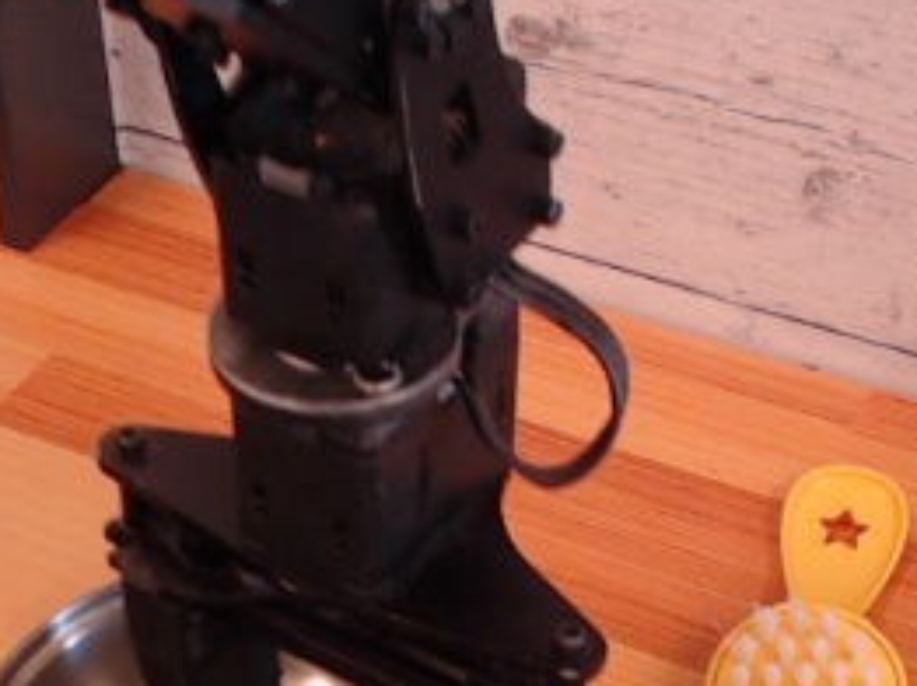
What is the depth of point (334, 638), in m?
0.371
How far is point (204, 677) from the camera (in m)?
0.394
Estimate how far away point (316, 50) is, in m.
0.261
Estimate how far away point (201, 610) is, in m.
0.383
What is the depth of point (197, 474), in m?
0.375
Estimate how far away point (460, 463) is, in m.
0.356
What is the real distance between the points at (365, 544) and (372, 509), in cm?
0.7
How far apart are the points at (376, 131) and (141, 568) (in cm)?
10.3
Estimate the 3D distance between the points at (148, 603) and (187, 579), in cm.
0.8
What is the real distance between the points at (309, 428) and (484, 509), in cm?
5.7
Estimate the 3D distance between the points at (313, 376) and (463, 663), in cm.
6.7
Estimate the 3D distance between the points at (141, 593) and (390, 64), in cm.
13.0
